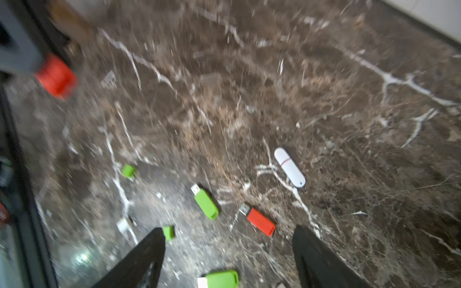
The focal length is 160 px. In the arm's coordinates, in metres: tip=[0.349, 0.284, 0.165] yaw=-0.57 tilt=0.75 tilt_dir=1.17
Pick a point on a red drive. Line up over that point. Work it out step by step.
Red drive: at (257, 218)
Where the gripper would land: (247, 209)
Offset right in the image ≈ 0.014 m
Offset up in the image ≈ -0.010 m
Image right, in the arm's axes = (cos(yaw), sin(yaw)) = (cos(-0.57), sin(-0.57)) = (0.842, -0.540)
Image up, in the arm's axes = (-sin(yaw), cos(yaw)) = (0.540, 0.842)
Move = offset right × image right + offset up × image up = 0.014 × (0.842, -0.540) + (-0.010) × (0.540, 0.842) = (0.006, -0.016) m
New position = tip + move = (0.349, 0.284) + (0.006, -0.016) = (0.355, 0.268) m
Length of the move = √(0.006² + (-0.016)²) = 0.017 m
Lined up before moving (within 0.02 m)? 0.017 < 0.02, so yes
